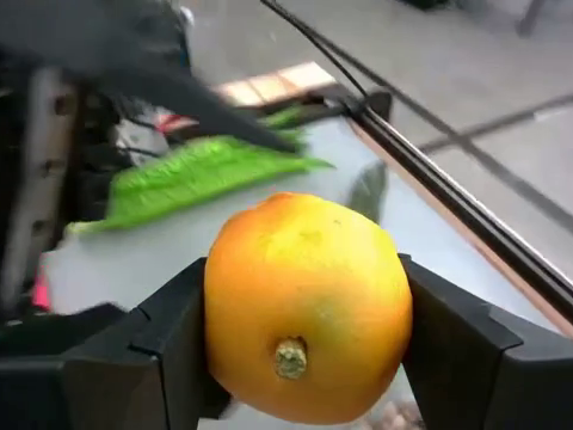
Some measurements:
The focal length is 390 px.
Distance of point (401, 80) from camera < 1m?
no
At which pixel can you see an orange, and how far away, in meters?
(307, 306), 0.07m
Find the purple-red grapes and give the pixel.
not found
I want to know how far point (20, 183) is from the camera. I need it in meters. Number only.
0.12
